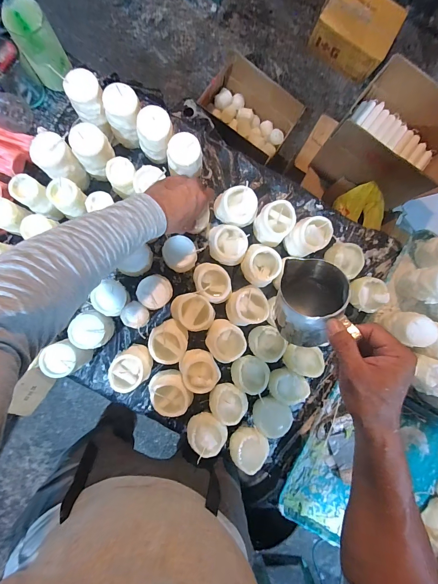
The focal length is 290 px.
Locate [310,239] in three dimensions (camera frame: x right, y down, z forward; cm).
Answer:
(16.8, -9.6, 53.1)

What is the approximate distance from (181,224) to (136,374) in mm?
271

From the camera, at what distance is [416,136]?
3.283ft

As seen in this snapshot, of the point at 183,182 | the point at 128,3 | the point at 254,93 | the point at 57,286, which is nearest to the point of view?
the point at 57,286

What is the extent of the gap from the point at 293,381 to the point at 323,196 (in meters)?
0.839

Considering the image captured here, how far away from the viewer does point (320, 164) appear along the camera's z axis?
1.082 metres

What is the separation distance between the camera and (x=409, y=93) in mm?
953

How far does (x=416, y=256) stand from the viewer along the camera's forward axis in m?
0.648

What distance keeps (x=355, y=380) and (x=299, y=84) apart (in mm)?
1517

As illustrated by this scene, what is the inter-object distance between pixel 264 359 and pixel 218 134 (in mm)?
788

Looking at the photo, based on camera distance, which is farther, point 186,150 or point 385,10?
point 385,10

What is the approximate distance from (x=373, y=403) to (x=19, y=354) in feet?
1.141

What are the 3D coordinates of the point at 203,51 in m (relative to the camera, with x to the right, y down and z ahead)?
(-0.070, -1.113, 1.346)

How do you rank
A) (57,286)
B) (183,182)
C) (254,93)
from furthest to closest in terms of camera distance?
(254,93) → (183,182) → (57,286)

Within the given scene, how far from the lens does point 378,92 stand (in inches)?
38.70

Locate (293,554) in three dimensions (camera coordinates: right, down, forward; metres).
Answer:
(0.328, 1.161, 1.287)

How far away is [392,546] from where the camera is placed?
0.322 m

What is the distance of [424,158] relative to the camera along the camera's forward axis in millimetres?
1021

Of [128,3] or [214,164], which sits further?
[128,3]

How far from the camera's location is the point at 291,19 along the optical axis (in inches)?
54.07

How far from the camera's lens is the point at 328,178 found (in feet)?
3.613

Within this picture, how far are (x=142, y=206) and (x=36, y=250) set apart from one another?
14.9cm

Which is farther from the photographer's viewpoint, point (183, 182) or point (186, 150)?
point (186, 150)
